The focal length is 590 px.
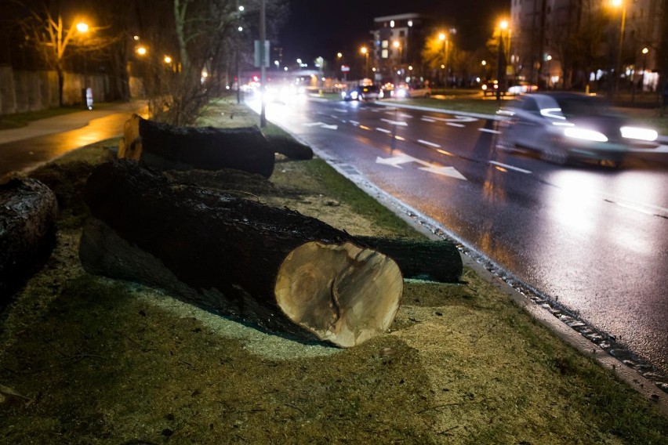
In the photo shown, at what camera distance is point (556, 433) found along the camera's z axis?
10.5 ft

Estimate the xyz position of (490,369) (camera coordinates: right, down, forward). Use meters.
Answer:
(1.02, 0.96, 3.82)

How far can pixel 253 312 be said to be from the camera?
3857mm

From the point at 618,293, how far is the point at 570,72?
79.7 m

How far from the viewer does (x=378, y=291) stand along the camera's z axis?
381cm

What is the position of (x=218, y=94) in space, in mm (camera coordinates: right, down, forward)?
(-4144, -4594, 21031)

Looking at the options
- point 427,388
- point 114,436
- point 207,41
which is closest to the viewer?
point 114,436

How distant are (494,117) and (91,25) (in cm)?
2501

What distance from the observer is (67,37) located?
32.7m

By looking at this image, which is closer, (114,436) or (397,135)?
(114,436)

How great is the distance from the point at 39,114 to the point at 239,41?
73.2 ft

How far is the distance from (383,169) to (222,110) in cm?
2341

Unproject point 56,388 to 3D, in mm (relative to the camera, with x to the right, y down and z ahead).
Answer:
(-1626, 970, 3434)

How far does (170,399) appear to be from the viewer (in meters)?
3.36

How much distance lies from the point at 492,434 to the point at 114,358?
2.37 m

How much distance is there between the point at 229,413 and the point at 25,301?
234 centimetres

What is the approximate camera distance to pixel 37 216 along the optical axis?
5207 mm

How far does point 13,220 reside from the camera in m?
4.73

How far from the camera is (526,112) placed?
51.9 feet

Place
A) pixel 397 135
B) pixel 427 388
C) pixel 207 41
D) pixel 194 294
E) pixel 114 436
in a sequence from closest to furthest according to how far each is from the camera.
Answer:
pixel 114 436 < pixel 427 388 < pixel 194 294 < pixel 397 135 < pixel 207 41

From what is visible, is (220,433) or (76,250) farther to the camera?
(76,250)

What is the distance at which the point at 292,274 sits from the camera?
3586mm

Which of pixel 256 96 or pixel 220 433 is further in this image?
pixel 256 96
